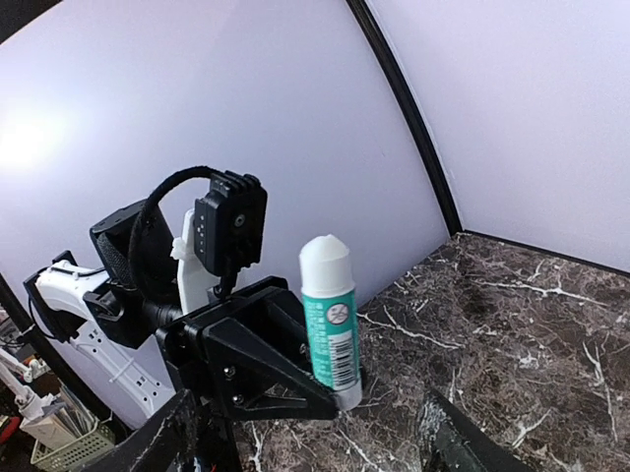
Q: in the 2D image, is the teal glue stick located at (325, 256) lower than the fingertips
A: No.
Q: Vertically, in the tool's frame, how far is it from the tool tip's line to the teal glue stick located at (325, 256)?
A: Up 2.3 centimeters.
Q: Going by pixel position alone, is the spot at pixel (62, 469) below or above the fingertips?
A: Below.
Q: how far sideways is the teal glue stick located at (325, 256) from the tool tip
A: Right 0.7 centimeters.
